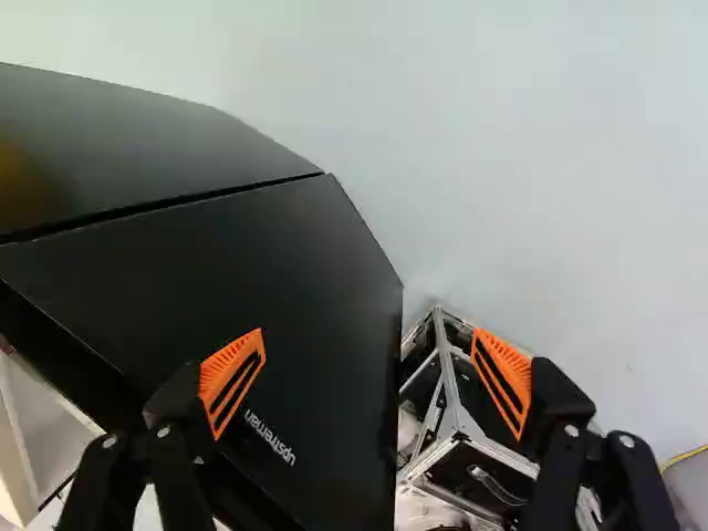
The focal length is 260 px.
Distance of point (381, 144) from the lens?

Approximately 79.6 cm

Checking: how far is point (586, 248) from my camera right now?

Approximately 83.6 cm

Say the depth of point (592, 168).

Approximately 74.8 cm

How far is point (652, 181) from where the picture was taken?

Approximately 73.8 cm

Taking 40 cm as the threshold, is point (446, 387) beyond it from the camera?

Yes

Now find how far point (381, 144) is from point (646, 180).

Approximately 77.4 cm

